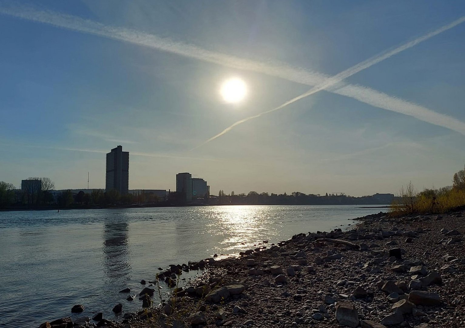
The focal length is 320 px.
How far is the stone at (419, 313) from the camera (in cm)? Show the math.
Edges: (412, 313), (426, 314)
Physical size: about 31.4 cm
Apparent size = sqrt((426 - 412)^2 + (314 - 313)^2) = 14 px
Distance = focal length * physical size / apparent size = 320 * 31.4 / 14 = 717.7 cm
